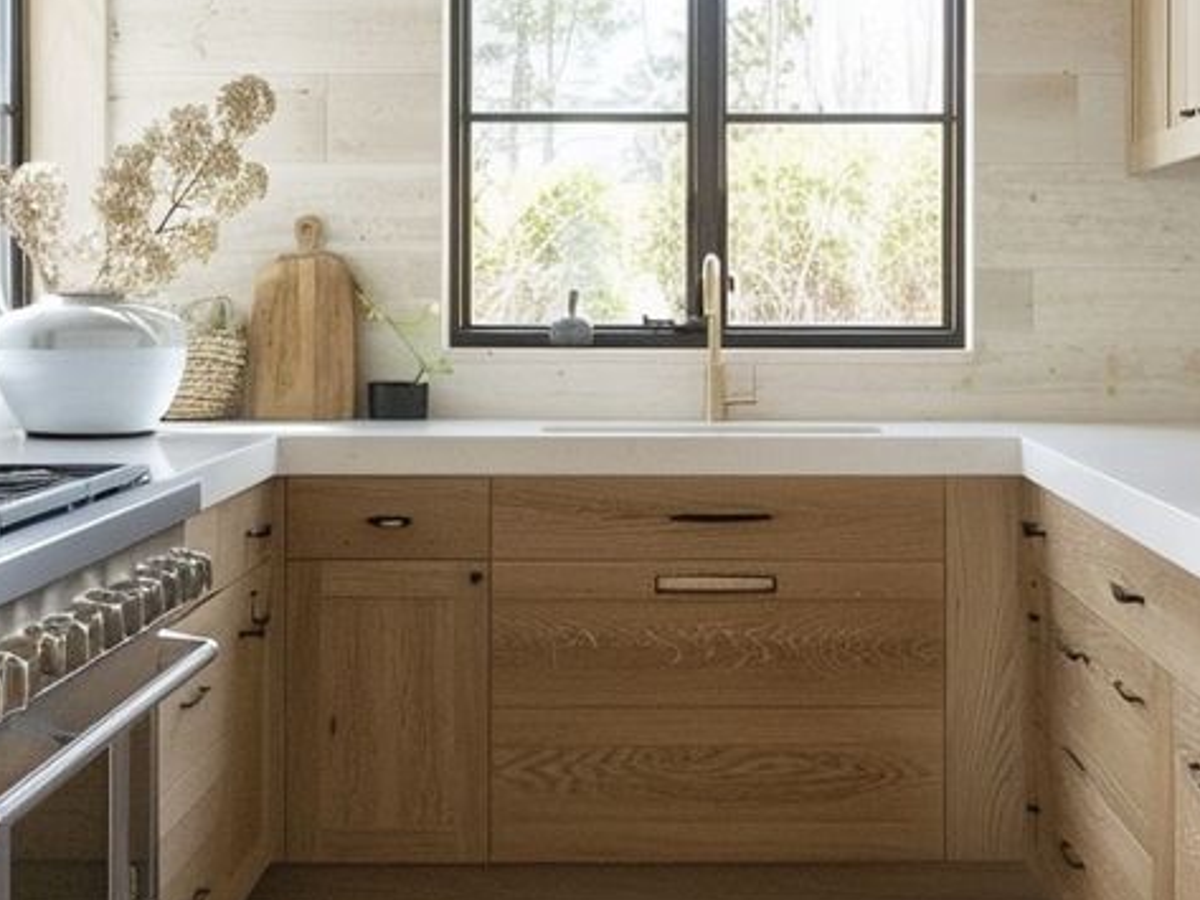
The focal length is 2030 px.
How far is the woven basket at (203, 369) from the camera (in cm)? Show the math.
Endpoints: (227, 298), (199, 423)
Actual size ≈ 26.4 cm
Size in the image = sqrt((227 - 199)^2 + (423 - 298)^2) = 128 px
Distance = focal length * actual size / size in the image = 2030 * 26.4 / 128 = 418.7 cm
